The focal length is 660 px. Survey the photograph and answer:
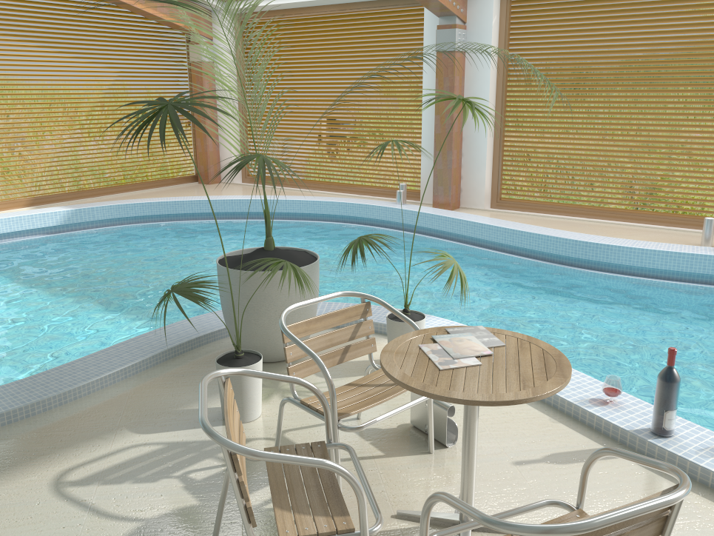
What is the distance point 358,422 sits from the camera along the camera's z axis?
136 inches

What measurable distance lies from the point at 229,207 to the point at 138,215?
53.2 inches

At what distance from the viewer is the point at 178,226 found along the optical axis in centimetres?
977

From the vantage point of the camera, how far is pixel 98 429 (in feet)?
11.2

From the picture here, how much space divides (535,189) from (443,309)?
11.3m

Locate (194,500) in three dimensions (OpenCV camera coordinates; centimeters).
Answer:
(-69, 99, 281)

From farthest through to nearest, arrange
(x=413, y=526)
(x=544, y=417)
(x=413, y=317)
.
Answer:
(x=413, y=317) → (x=544, y=417) → (x=413, y=526)

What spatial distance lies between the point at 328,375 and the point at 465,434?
590mm

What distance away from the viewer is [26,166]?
1611cm

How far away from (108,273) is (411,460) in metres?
5.19

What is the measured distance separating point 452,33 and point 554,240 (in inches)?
130

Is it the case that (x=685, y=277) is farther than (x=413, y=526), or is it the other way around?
(x=685, y=277)

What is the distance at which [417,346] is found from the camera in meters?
2.58

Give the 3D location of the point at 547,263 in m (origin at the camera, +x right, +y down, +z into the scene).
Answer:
(2.19, -0.06, 7.57)

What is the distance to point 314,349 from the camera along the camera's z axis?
3040 millimetres

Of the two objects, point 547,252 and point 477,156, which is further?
point 477,156

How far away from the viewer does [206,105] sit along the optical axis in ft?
9.34

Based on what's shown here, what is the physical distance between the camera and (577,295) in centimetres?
640

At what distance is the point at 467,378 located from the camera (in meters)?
2.29

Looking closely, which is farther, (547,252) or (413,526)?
(547,252)

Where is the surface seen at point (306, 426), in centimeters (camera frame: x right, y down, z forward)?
(-26, 82, 342)

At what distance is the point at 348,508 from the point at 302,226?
7149mm

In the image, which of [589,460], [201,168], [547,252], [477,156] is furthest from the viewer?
[201,168]
